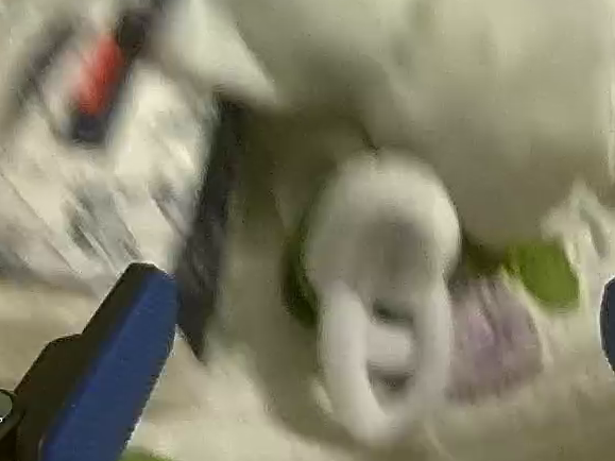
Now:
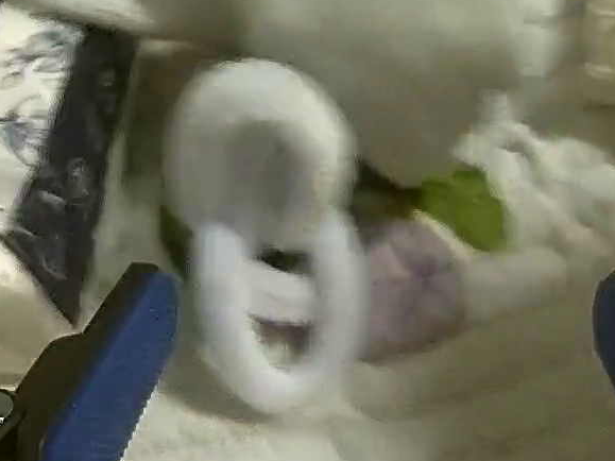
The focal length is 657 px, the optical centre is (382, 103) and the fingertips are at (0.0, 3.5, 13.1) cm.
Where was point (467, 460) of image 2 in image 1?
out of view
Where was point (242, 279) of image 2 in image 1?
[359, 333]
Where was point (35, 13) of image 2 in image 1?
[173, 82]
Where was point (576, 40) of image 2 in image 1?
out of view
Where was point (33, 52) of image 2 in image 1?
[174, 120]
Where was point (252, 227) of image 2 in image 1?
[370, 290]
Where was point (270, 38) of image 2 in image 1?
[390, 123]
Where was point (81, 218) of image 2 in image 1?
[212, 269]
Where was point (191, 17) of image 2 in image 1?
[318, 96]
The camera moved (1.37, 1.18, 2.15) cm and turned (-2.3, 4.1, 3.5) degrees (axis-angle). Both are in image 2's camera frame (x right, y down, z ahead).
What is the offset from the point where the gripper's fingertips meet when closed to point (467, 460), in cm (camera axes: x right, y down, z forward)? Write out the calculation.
In image 1: out of view, so can't triangulate
Depth ≈ 11.9 cm
Right of the camera ≈ 1.7 cm
Down from the camera ≈ 7.3 cm
From the fingertips = (right, down, depth) − fingertips = (1.7, 7.3, 11.9) − (0.0, 3.5, 13.1) = (1.7, 3.8, -1.2) cm
Would the fingertips close on that exact spot? no
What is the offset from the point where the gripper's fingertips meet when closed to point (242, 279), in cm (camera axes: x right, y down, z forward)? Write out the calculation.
In image 1: (359, 333)
Lens distortion: small
Without the rotation = (359, 333) rotated by (2.3, -4.1, -3.5) degrees = (326, 307)
Parallax in x = 326 − 242 = 84 px
Pixels from centre = 326 − 382 = -56 px
Depth = (focal length × move right − pixels from centre × move ahead) ÷ parallax = (657 × 1.37 − (-56) × 2.15) ÷ 84 = (900.09 − (-120.4)) ÷ 84 = 1020.49 ÷ 84 = 12.1 cm
Right of the camera ≈ -2.7 cm
Down from the camera ≈ 3.4 cm
From the fingertips = (right, down, depth) − fingertips = (-2.7, 3.4, 12.1) − (0.0, 3.5, 13.1) = (-2.7, -0.1, -1.0) cm
Would the fingertips close on that exact spot? maybe
